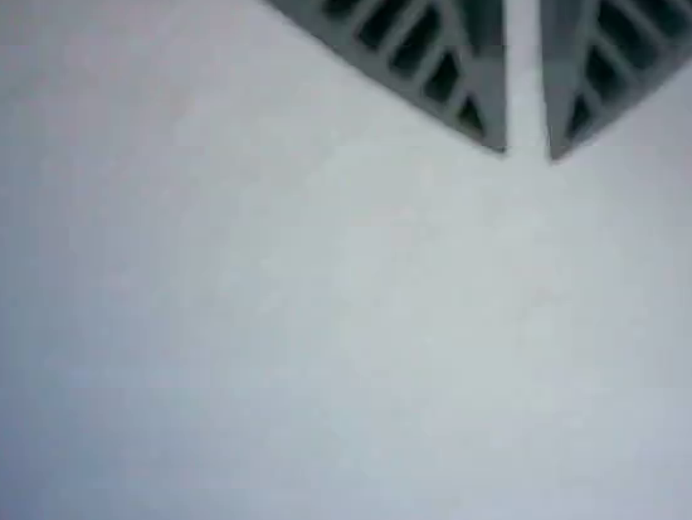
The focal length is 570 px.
the white paper at [327, 368] distance from viewpoint ... 20.2cm
camera range to point [286, 510] ... 17.8cm
point [604, 421] camera distance ... 18.6cm
point [389, 35] camera distance ... 6.9cm
sensor-to-point [0, 457] distance ... 19.3cm
point [618, 413] depth ... 18.7cm
spatial distance point [604, 421] to the white paper at [327, 368] ... 9.4cm
